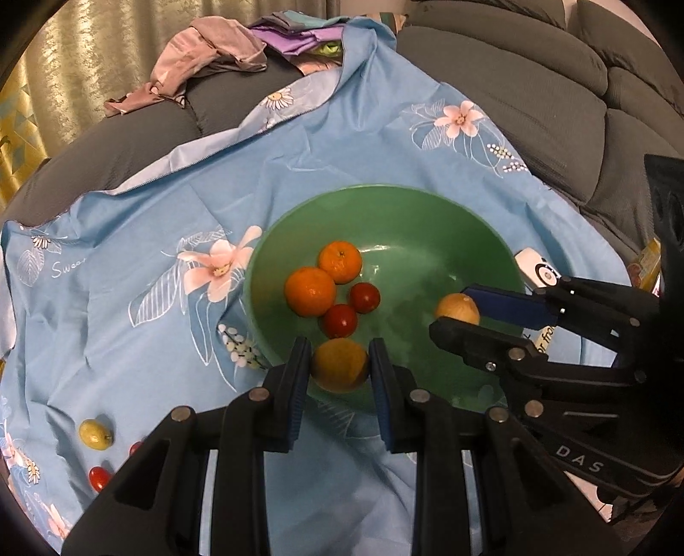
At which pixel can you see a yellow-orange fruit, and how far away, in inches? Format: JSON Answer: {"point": [339, 364], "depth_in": 4.2}
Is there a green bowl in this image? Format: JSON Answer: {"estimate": true}
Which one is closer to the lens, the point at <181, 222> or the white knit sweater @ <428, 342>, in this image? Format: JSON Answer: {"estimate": null}
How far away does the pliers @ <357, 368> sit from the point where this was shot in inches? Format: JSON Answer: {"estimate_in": null}
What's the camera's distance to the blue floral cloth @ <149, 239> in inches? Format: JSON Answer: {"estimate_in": 12.6}
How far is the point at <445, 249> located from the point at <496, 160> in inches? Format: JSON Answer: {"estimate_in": 13.2}
